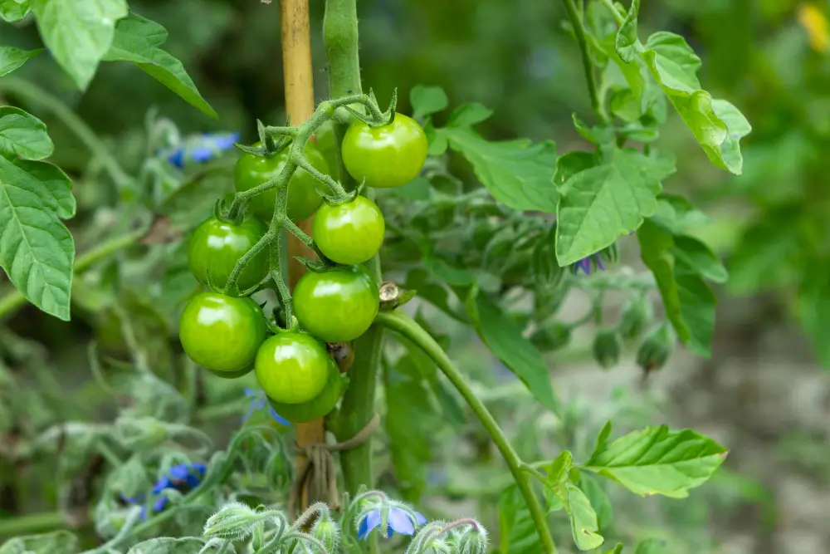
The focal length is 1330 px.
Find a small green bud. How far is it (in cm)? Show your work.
Position in the image: (233, 522)
Endpoints: (204, 528), (266, 514)
Span in pixels = sqrt((266 - 204)^2 + (528 - 514)^2) = 64 px
True span: about 2.1 cm
Distance = focal length * true span / span in pixels = 1330 * 2.1 / 64 = 43.6 cm
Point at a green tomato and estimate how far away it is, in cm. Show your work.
Position in the image: (271, 170)
Endpoints: (233, 176), (324, 188)
Span in pixels = sqrt((324 - 233)^2 + (188 - 176)^2) = 92 px
True span: about 3.1 cm
Distance = focal length * true span / span in pixels = 1330 * 3.1 / 92 = 44.8 cm
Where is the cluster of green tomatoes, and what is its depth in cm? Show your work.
Position in the image: (314, 293)
Endpoints: (239, 375), (396, 114)
Span in pixels = sqrt((396 - 239)^2 + (375 - 114)^2) = 305 px
True span: about 9.8 cm
Distance = focal length * true span / span in pixels = 1330 * 9.8 / 305 = 42.7 cm
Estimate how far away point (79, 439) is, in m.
0.63
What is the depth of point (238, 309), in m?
0.43
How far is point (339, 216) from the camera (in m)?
0.42
